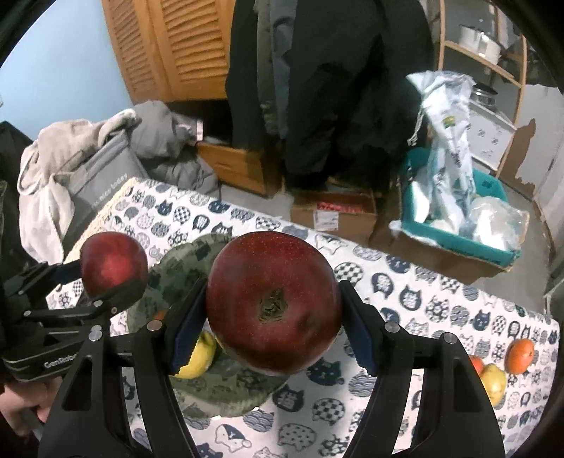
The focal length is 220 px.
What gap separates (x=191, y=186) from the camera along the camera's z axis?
2.723 ft

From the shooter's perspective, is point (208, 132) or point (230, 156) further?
point (208, 132)

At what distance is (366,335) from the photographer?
0.067 metres

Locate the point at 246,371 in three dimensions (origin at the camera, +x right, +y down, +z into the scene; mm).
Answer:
(-33, 179, 229)

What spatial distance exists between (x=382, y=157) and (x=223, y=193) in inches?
27.53

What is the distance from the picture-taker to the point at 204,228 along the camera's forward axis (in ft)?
1.186

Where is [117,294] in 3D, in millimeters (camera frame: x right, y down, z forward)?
(-109, 47, 120)

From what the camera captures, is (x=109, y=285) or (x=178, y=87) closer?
(x=109, y=285)

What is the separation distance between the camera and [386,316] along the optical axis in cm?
23.7

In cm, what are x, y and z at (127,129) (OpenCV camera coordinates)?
(-48.8, -33.2, 55.6)

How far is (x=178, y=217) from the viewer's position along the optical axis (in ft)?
1.274

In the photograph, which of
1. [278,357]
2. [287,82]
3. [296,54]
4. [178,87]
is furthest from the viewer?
[178,87]

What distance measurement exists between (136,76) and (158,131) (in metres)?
0.423

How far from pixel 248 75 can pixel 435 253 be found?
58.5 cm

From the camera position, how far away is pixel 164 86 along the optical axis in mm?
649

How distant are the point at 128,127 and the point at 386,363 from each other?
2.685 ft

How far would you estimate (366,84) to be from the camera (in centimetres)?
36.9

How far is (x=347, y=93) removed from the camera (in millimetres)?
362

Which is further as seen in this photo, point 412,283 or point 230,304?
point 412,283

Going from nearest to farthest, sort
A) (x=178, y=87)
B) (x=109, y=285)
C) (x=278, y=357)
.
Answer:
1. (x=278, y=357)
2. (x=109, y=285)
3. (x=178, y=87)

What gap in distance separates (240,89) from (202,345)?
540 millimetres

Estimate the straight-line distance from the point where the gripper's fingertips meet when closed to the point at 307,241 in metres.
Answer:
0.193

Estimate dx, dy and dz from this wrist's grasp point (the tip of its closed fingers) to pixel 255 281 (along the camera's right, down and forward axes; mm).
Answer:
(-8, -16, -48)

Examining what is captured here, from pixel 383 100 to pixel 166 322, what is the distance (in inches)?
20.31

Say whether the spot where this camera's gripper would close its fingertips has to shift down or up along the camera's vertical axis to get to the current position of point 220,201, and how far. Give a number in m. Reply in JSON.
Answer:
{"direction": "up", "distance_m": 0.085}

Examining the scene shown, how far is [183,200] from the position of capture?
0.401 m

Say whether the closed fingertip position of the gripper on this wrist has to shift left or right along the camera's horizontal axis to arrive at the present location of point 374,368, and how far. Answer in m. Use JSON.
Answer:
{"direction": "right", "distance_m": 0.033}
